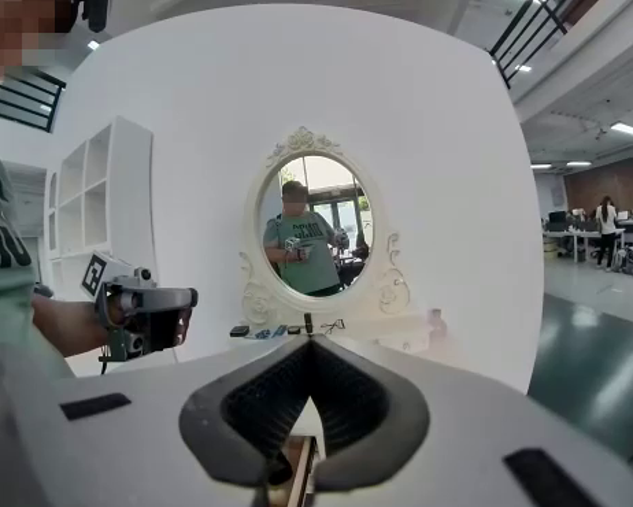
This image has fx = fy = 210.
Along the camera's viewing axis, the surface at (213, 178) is 32.8 in out.
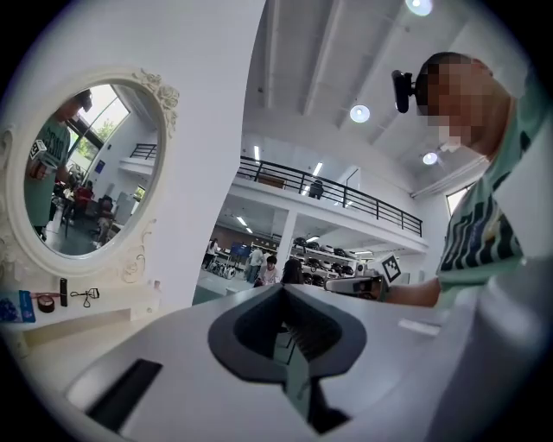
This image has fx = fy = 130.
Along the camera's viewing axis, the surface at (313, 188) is 142.0 in out.
